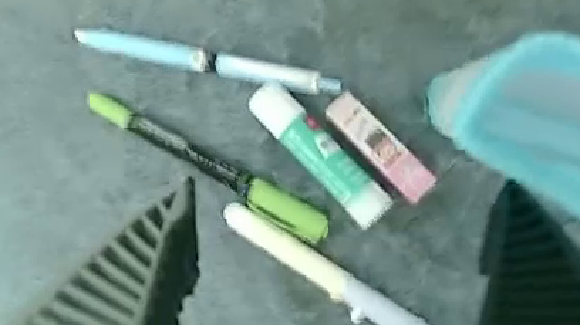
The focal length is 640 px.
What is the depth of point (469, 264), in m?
0.294
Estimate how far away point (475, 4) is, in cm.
31.5
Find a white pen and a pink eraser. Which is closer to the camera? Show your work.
White pen: at (169, 53), depth ≈ 33.2 cm
Pink eraser: at (391, 158), depth ≈ 29.4 cm
Comparison: 29.4 < 33.2
Closer to the camera: pink eraser
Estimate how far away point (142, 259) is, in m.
0.106
